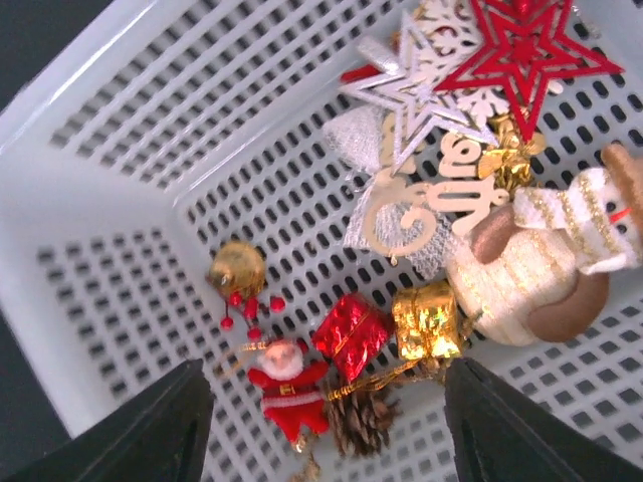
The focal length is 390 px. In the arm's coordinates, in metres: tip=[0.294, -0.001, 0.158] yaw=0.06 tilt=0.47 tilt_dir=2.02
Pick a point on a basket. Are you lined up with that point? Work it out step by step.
Basket: pixel (164, 141)
Where the gripper would land: (369, 298)
Error right in the picture ~ -0.112 m
Error up in the picture ~ 0.088 m
Picture right, in the arm's axes = (cos(yaw), sin(yaw)) = (cos(0.06), sin(0.06)) = (0.998, 0.060)
Picture up, in the arm's axes = (-sin(yaw), cos(yaw)) = (-0.060, 0.998)
Move = error right * picture right + error up * picture up = -0.112 * (0.998, 0.060) + 0.088 * (-0.060, 0.998) = (-0.117, 0.081) m
Goal = tip + move = (0.294, -0.001) + (-0.117, 0.081) = (0.177, 0.080) m
Length of the move = sqrt((-0.117)**2 + 0.081**2) = 0.142 m
Lined up (within 0.02 m)? 0.142 >= 0.02, so no
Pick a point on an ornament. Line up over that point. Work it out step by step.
Ornament: pixel (356, 330)
Where the gripper would land: (369, 298)
Error right in the picture ~ -0.007 m
Error up in the picture ~ -0.015 m
Picture right, in the arm's axes = (cos(yaw), sin(yaw)) = (cos(0.06), sin(0.06)) = (0.998, 0.060)
Picture up, in the arm's axes = (-sin(yaw), cos(yaw)) = (-0.060, 0.998)
Move = error right * picture right + error up * picture up = -0.007 * (0.998, 0.060) + (-0.015) * (-0.060, 0.998) = (-0.006, -0.015) m
Goal = tip + move = (0.294, -0.001) + (-0.006, -0.015) = (0.288, -0.016) m
Length of the move = sqrt((-0.006)**2 + (-0.015)**2) = 0.016 m
Lined up before the move (within 0.02 m)? 0.016 < 0.02, so yes
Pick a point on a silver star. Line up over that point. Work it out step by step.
Silver star: pixel (403, 92)
Where the gripper would land: (369, 298)
Error right in the picture ~ 0.019 m
Error up in the picture ~ 0.113 m
Picture right, in the arm's axes = (cos(yaw), sin(yaw)) = (cos(0.06), sin(0.06)) = (0.998, 0.060)
Picture up, in the arm's axes = (-sin(yaw), cos(yaw)) = (-0.060, 0.998)
Move = error right * picture right + error up * picture up = 0.019 * (0.998, 0.060) + 0.113 * (-0.060, 0.998) = (0.012, 0.114) m
Goal = tip + move = (0.294, -0.001) + (0.012, 0.114) = (0.306, 0.113) m
Length of the move = sqrt(0.012**2 + 0.114**2) = 0.115 m
Lined up before the move (within 0.02 m)? 0.115 >= 0.02, so no
